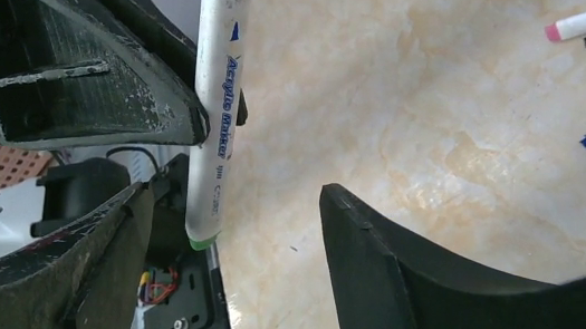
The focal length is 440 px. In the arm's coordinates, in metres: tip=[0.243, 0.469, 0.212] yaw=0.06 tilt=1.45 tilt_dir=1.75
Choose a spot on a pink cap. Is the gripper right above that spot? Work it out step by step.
Pink cap: at (553, 32)
Where the gripper would land: (237, 191)
Gap right in the picture ~ 0.103 m
Gap up in the picture ~ 0.136 m
Picture right, in the arm's axes = (cos(yaw), sin(yaw)) = (cos(0.06), sin(0.06)) = (0.998, 0.060)
Picture up, in the arm's axes = (-sin(yaw), cos(yaw)) = (-0.060, 0.998)
Move = gap right * picture right + gap up * picture up = 0.103 * (0.998, 0.060) + 0.136 * (-0.060, 0.998) = (0.095, 0.142) m
New position = tip + move = (0.243, 0.469) + (0.095, 0.142) = (0.338, 0.611) m
Distance to move = sqrt(0.095**2 + 0.142**2) = 0.171 m
Lined up (within 0.02 m)? 0.171 >= 0.02, so no
